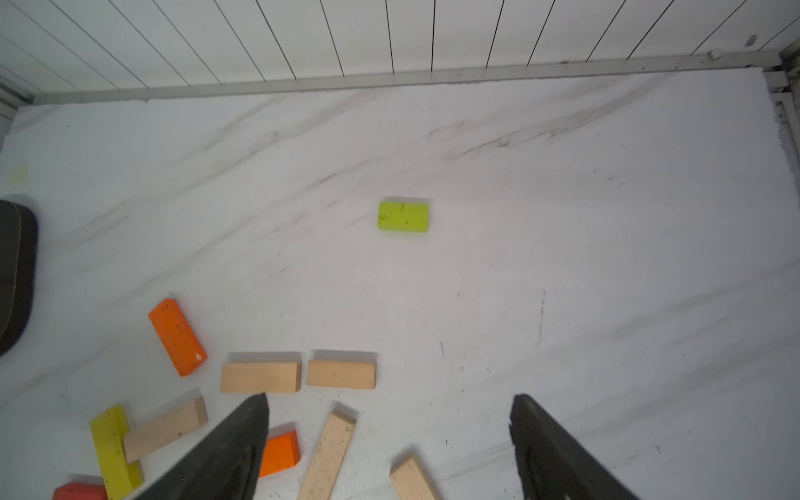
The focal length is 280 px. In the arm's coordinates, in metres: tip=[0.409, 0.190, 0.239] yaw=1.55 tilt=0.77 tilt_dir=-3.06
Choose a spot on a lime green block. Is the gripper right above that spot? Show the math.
Lime green block: pixel (398, 216)
Spot straight below the gripper: (410, 363)
Gap right in the picture ~ -0.012 m
Gap up in the picture ~ 0.161 m
Picture right, in the arm's axes = (cos(yaw), sin(yaw)) = (cos(1.55), sin(1.55)) = (0.021, 1.000)
Picture up, in the arm's axes = (-sin(yaw), cos(yaw)) = (-1.000, 0.021)
Move = gap right * picture right + gap up * picture up = -0.012 * (0.021, 1.000) + 0.161 * (-1.000, 0.021) = (-0.161, -0.009) m
New position = tip + move = (0.409, 0.190) + (-0.161, -0.009) = (0.248, 0.181) m
Distance to move = sqrt((-0.161)**2 + (-0.009)**2) = 0.161 m
Lined up (within 0.02 m)? 0.161 >= 0.02, so no
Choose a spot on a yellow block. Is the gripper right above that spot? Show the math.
Yellow block: pixel (123, 478)
Spot straight below the gripper: (410, 363)
Gap right in the picture ~ -0.318 m
Gap up in the picture ~ -0.117 m
Picture right, in the arm's axes = (cos(yaw), sin(yaw)) = (cos(1.55), sin(1.55)) = (0.021, 1.000)
Picture up, in the arm's axes = (-sin(yaw), cos(yaw)) = (-1.000, 0.021)
Move = gap right * picture right + gap up * picture up = -0.318 * (0.021, 1.000) + (-0.117) * (-1.000, 0.021) = (0.110, -0.320) m
New position = tip + move = (0.409, 0.190) + (0.110, -0.320) = (0.519, -0.130) m
Distance to move = sqrt(0.110**2 + (-0.320)**2) = 0.338 m
Lined up (within 0.02 m)? 0.338 >= 0.02, so no
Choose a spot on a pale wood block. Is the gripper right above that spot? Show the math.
Pale wood block: pixel (246, 377)
Spot straight below the gripper: (410, 363)
Gap right in the picture ~ -0.191 m
Gap up in the picture ~ -0.017 m
Picture right, in the arm's axes = (cos(yaw), sin(yaw)) = (cos(1.55), sin(1.55)) = (0.021, 1.000)
Picture up, in the arm's axes = (-sin(yaw), cos(yaw)) = (-1.000, 0.021)
Move = gap right * picture right + gap up * picture up = -0.191 * (0.021, 1.000) + (-0.017) * (-1.000, 0.021) = (0.013, -0.191) m
New position = tip + move = (0.409, 0.190) + (0.013, -0.191) = (0.422, -0.001) m
Distance to move = sqrt(0.013**2 + (-0.191)**2) = 0.191 m
Lined up (within 0.02 m)? 0.191 >= 0.02, so no
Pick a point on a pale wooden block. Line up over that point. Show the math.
Pale wooden block: pixel (148, 438)
Spot straight below the gripper: (410, 363)
Gap right in the picture ~ -0.304 m
Gap up in the picture ~ -0.081 m
Picture right, in the arm's axes = (cos(yaw), sin(yaw)) = (cos(1.55), sin(1.55)) = (0.021, 1.000)
Picture up, in the arm's axes = (-sin(yaw), cos(yaw)) = (-1.000, 0.021)
Move = gap right * picture right + gap up * picture up = -0.304 * (0.021, 1.000) + (-0.081) * (-1.000, 0.021) = (0.075, -0.306) m
New position = tip + move = (0.409, 0.190) + (0.075, -0.306) = (0.484, -0.116) m
Distance to move = sqrt(0.075**2 + (-0.306)**2) = 0.315 m
Lined up before moving (within 0.02 m)? 0.315 >= 0.02, so no
